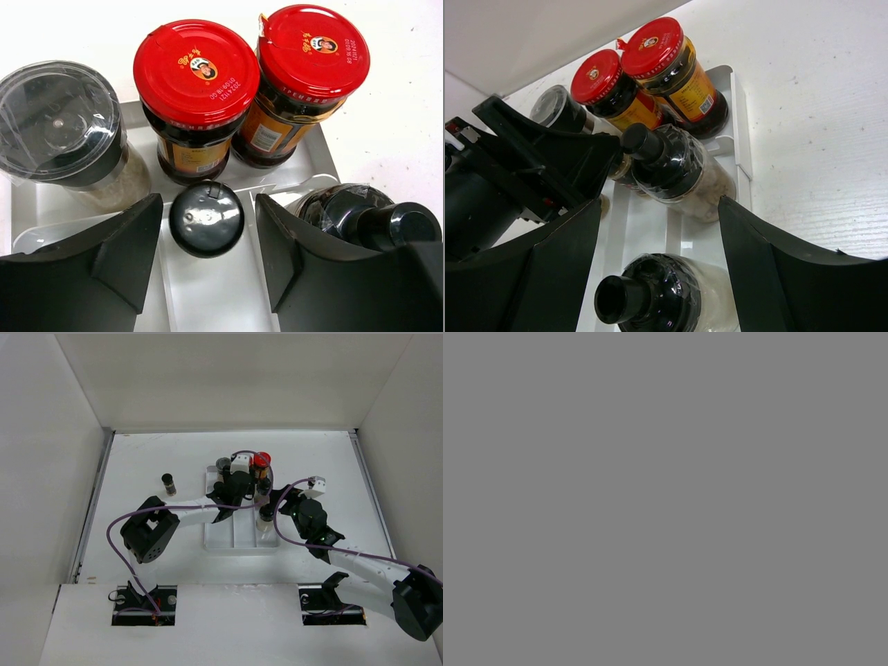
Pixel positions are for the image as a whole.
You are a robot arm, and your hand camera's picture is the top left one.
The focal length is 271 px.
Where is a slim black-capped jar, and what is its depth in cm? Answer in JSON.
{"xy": [206, 220], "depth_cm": 14.0}
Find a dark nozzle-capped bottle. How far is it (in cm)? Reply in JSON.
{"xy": [367, 214], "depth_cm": 13.0}
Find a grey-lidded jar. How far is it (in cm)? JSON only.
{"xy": [59, 128], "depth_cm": 12.3}
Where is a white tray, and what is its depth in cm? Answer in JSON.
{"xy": [207, 297], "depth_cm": 22.6}
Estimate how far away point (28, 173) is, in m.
0.116
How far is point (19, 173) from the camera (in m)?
0.116
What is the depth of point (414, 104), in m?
0.320
